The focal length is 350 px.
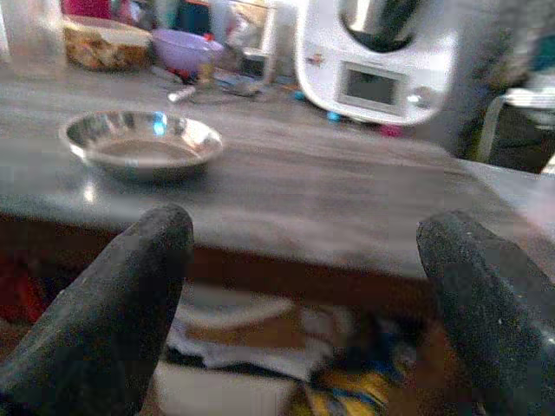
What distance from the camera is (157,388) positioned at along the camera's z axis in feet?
2.455

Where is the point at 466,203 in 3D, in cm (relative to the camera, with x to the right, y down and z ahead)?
(21.5, 0.1, 39.9)

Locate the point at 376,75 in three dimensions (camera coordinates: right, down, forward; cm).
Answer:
(17.5, -22.3, 61.6)

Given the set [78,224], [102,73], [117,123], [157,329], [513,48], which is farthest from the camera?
[513,48]

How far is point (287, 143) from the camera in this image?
1.498 feet

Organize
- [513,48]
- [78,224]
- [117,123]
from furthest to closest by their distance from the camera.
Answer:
[513,48], [117,123], [78,224]

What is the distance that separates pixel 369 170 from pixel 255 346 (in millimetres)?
455

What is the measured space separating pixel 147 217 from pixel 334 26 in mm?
641

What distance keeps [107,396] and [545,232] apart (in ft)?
1.438

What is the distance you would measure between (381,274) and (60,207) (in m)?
0.248

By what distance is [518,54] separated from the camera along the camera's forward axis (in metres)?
0.684

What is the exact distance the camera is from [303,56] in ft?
2.009

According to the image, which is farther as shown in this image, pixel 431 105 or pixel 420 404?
pixel 431 105

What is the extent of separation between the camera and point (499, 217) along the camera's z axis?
0.379 meters

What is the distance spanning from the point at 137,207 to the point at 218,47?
0.546 m

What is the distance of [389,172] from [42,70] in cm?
50.0

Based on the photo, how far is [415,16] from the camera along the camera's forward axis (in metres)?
0.617

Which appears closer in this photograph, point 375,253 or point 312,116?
point 375,253

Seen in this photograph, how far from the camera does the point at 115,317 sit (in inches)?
2.37

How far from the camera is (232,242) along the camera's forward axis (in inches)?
10.44

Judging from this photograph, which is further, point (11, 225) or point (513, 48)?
point (513, 48)

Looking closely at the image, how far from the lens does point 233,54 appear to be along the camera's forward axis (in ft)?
2.464

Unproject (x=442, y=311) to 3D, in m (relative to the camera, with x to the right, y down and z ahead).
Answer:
(0.041, 0.027, 0.087)
